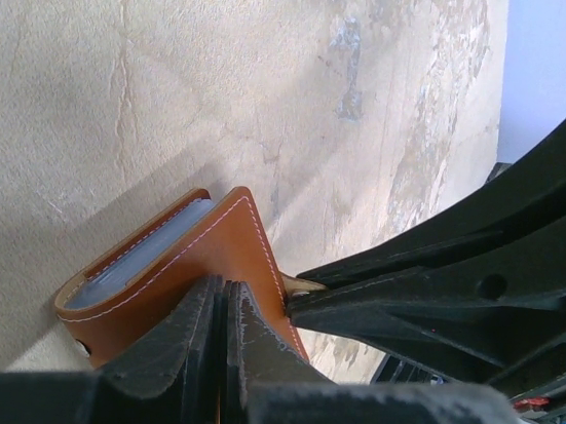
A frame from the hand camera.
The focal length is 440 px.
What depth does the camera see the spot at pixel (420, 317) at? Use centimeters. 16.7 centimetres.
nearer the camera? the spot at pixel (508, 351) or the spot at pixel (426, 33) The spot at pixel (508, 351).
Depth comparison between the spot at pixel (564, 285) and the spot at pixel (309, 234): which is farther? The spot at pixel (309, 234).
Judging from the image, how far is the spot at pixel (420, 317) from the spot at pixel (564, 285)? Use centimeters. 5.6 centimetres.
